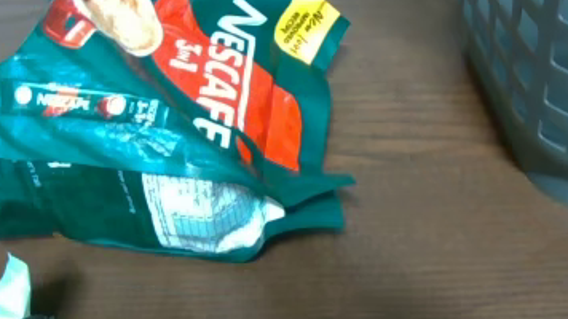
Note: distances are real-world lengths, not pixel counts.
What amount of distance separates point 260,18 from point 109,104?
0.463 ft

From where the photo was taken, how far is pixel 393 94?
0.37 metres

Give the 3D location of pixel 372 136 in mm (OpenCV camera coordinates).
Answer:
(59, -15, 340)

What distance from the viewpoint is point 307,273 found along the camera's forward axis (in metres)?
0.27

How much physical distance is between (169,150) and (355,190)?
0.12 metres

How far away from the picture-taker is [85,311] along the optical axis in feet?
0.89

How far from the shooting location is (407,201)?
297 millimetres

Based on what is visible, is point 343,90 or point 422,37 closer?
point 343,90

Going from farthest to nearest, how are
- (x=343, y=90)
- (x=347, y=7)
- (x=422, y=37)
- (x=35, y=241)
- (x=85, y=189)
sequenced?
(x=347, y=7) > (x=422, y=37) > (x=343, y=90) > (x=35, y=241) > (x=85, y=189)

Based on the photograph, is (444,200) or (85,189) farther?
(444,200)

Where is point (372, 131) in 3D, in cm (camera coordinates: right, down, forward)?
(6.0, -1.9, 34.4)

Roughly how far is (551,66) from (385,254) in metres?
0.12

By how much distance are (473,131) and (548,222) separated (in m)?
0.08

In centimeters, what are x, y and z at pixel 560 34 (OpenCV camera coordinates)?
(11.0, -5.0, 19.9)

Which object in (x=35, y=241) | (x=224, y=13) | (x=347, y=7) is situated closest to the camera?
(x=35, y=241)

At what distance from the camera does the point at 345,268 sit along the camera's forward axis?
27.0 centimetres

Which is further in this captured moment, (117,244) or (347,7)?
(347,7)

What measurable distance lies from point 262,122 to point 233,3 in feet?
0.29

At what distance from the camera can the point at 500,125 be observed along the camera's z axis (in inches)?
12.91

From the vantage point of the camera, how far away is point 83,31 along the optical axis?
258 mm

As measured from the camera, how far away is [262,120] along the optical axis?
11.92 inches

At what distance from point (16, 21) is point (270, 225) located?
400 millimetres

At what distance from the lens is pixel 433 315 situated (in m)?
0.24
